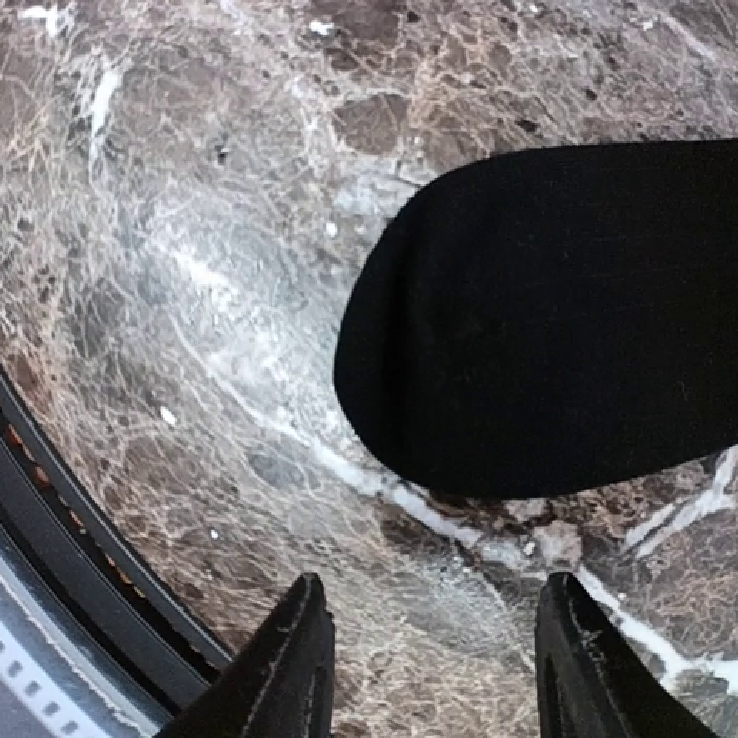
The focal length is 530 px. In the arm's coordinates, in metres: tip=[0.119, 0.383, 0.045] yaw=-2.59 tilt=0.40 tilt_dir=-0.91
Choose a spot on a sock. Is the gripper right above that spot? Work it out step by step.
Sock: pixel (574, 319)
Spot straight below the gripper: (440, 569)
Error right in the image ~ 0.031 m
Error up in the image ~ 0.061 m
Image right, in the arm's axes = (cos(yaw), sin(yaw)) = (cos(-2.59), sin(-2.59)) = (-0.852, -0.524)
Image up, in the arm's axes = (-sin(yaw), cos(yaw)) = (0.524, -0.852)
Move = error right * image right + error up * image up = 0.031 * (-0.852, -0.524) + 0.061 * (0.524, -0.852) = (0.006, -0.068) m
New position = tip + move = (0.119, 0.383) + (0.006, -0.068) = (0.125, 0.315) m
Length of the move = sqrt(0.006**2 + (-0.068)**2) = 0.068 m
Lined up (within 0.02 m)? 0.068 >= 0.02, so no
